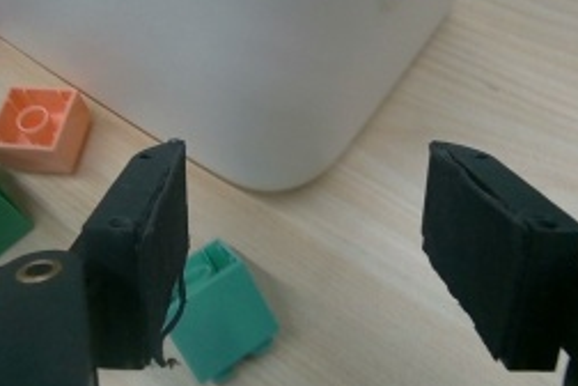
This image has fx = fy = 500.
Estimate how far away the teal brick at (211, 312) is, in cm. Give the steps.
Actual size: about 3.1 cm
Opposite edges: (172, 339), (255, 284)
Apparent size = sqrt((255 - 172)^2 + (339 - 284)^2) = 100 px
Distance = focal length * actual size / apparent size = 500 * 3.1 / 100 = 15.5 cm
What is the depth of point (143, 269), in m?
0.071
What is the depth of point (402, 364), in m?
0.170
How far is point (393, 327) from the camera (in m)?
0.176
